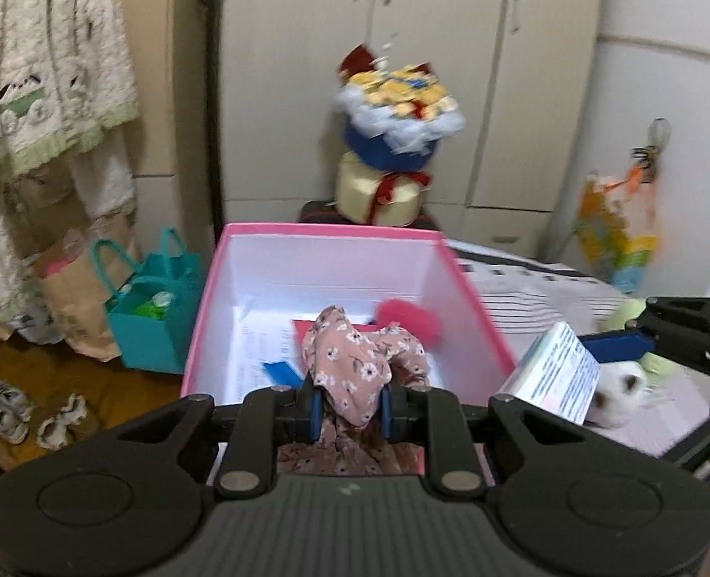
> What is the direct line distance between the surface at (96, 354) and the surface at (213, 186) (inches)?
23.6 inches
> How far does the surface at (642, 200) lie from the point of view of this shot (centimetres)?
Looks like 70.7 centimetres.
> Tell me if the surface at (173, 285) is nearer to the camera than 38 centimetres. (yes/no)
no
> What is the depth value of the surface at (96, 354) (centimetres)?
86.2 centimetres, roughly.
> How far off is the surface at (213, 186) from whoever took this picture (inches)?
Maybe 40.8 inches.
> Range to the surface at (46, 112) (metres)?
Estimated at 0.505 metres.
